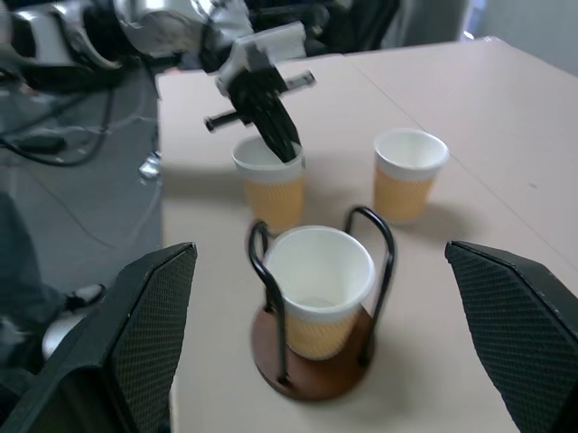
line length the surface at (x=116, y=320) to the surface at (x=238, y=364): 0.244 meters
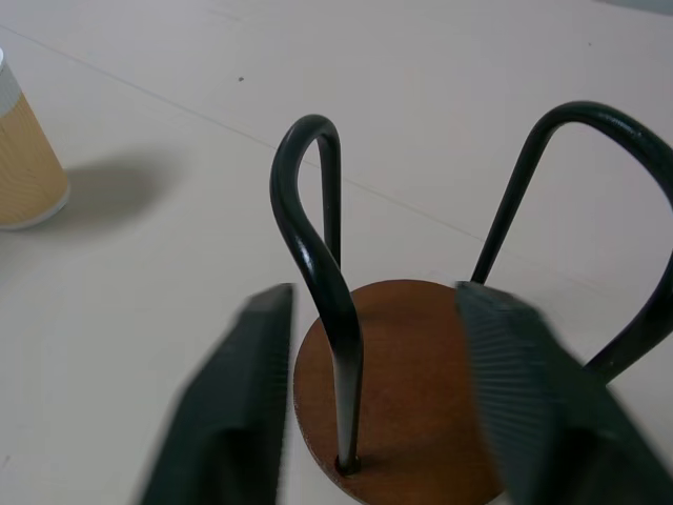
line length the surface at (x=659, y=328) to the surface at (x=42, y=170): 0.288 meters
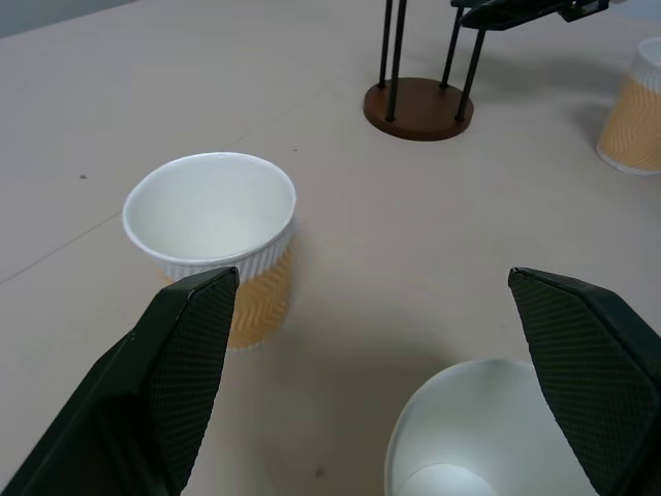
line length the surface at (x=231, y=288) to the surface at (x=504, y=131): 0.343 meters
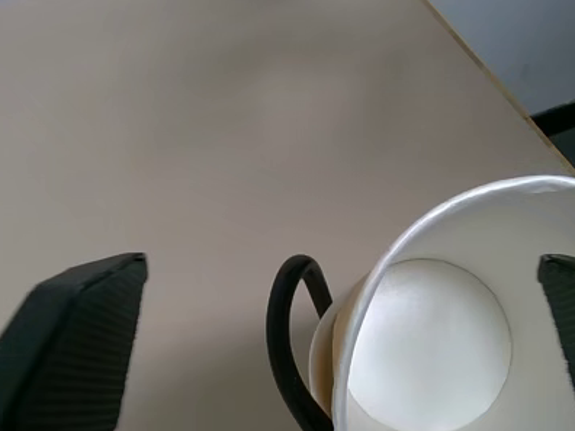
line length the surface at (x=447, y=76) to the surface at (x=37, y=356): 0.338 meters
